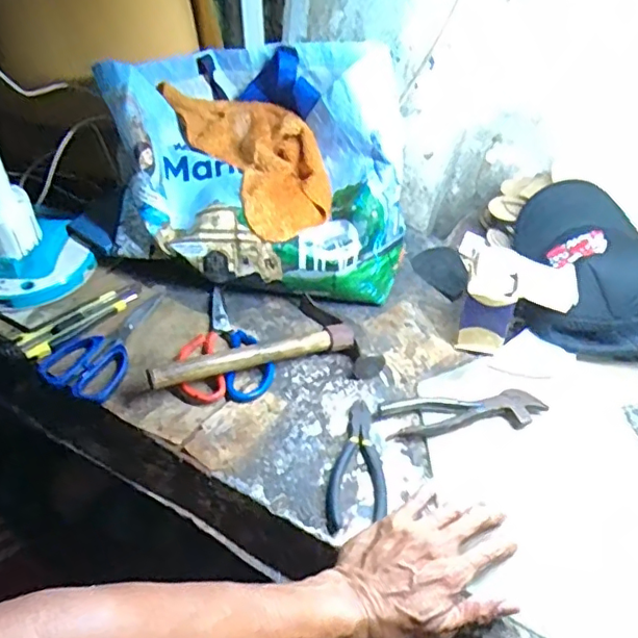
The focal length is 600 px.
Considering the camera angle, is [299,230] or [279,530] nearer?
[279,530]

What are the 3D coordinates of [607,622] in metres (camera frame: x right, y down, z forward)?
(0.252, 0.266, 0.520)

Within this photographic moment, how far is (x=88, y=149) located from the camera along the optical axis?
889mm

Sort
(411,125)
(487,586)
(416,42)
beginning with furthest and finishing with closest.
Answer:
(411,125)
(416,42)
(487,586)

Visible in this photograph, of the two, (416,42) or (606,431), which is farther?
(416,42)

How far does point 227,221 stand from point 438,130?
0.401 m

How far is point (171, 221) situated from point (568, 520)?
0.539 m

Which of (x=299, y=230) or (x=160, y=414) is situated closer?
(x=160, y=414)

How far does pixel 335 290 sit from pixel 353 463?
0.739ft

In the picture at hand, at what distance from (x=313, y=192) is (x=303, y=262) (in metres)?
0.101

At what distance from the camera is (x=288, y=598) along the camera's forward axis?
17.03 inches

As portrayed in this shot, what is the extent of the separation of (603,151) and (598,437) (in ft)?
1.471

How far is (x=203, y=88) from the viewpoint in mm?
793

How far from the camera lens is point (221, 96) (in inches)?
31.68

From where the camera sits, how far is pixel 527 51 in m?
0.827

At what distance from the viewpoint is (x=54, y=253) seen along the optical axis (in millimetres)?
719

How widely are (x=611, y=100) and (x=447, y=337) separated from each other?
42.5 centimetres

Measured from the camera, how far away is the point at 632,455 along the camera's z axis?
65.1 cm

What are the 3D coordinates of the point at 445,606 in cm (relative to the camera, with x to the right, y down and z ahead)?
(10.3, 23.3, 48.2)

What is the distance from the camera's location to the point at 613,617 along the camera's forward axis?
524 millimetres

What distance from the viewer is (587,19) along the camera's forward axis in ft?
2.620

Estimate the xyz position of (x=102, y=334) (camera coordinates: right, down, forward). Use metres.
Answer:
(-0.246, 0.018, 0.675)

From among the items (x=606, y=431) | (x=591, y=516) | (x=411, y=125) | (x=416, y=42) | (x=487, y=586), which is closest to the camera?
(x=487, y=586)
